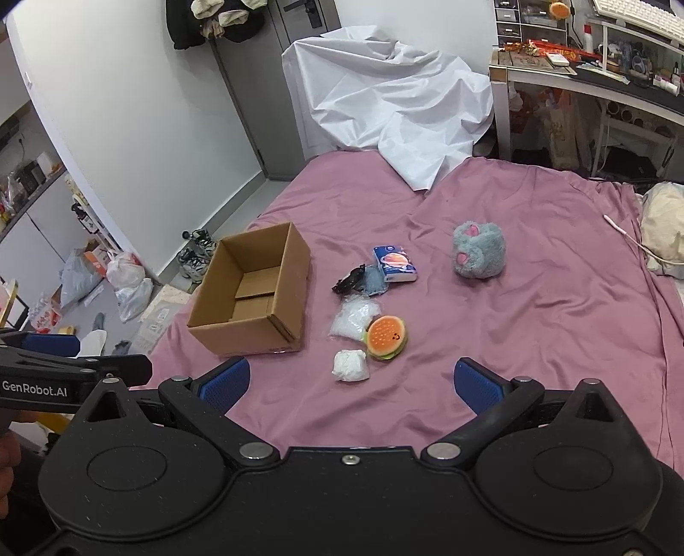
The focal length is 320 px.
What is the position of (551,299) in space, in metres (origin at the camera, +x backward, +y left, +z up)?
(-0.387, -0.284, -0.024)

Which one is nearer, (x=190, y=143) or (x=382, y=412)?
(x=382, y=412)

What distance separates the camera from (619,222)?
437mm

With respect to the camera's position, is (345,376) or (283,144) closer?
(345,376)

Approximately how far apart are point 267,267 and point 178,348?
227 millimetres

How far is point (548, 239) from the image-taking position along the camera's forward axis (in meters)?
0.463

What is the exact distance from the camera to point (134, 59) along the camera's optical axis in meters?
0.893

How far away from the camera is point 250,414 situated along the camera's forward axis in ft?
1.322

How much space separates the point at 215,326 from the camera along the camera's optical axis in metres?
0.406

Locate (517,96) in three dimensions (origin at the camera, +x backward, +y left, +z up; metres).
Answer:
(-0.674, -0.456, 0.507)

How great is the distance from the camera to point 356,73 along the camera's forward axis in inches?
32.20

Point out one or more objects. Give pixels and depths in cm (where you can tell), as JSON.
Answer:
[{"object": "white wad", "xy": [351, 365], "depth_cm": 38.2}, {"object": "clear bag", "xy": [355, 317]}, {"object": "grey plush", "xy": [478, 250], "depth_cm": 39.9}, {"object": "burger plush", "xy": [386, 337], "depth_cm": 39.4}, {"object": "blue tissue pack", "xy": [394, 263], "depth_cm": 46.8}]

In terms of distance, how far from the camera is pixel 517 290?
0.401 metres

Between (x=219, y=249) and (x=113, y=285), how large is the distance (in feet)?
3.642

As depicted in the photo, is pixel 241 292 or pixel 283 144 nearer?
pixel 241 292

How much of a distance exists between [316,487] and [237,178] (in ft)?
5.994

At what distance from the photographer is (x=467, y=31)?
2.456 feet

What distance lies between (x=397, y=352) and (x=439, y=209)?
1.004 ft
